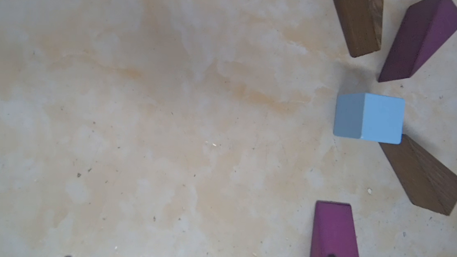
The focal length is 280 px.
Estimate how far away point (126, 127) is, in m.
0.193
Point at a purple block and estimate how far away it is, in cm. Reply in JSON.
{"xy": [432, 22], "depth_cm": 19.1}
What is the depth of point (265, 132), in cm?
20.5
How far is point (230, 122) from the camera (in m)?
0.202
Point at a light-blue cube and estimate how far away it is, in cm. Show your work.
Position in the image: (369, 115)
Endpoints: (366, 139), (372, 94)
Apparent size = sqrt((372 - 366)^2 + (139 - 94)^2) = 45 px
Actual size ≈ 2.9 cm
Distance from the camera = focal length * actual size / apparent size = 280 * 2.9 / 45 = 18.0 cm
